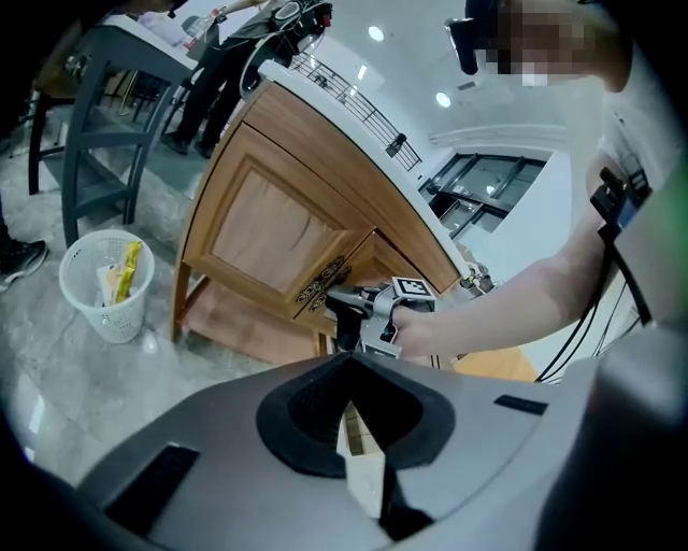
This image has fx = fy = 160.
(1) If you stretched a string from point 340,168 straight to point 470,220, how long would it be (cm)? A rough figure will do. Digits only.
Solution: 407
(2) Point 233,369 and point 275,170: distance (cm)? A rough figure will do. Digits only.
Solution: 67
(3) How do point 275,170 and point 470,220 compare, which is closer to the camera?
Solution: point 275,170
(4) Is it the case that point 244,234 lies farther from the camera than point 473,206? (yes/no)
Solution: No
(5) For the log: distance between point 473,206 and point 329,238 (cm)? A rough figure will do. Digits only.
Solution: 445
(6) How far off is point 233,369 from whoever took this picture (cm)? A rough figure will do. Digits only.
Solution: 49
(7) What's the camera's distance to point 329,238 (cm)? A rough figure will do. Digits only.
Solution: 28
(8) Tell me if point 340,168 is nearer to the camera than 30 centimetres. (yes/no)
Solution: Yes
